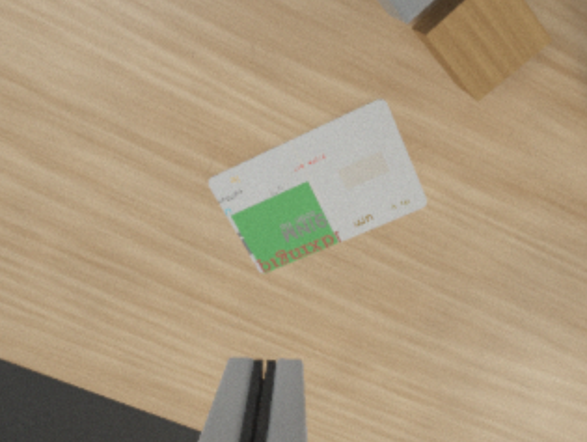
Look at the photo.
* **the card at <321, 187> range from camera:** 23.9 cm.
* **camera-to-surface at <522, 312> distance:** 26.3 cm.
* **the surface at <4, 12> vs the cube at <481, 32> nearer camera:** The cube at <481, 32>.
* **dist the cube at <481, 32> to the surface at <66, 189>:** 18.6 cm.
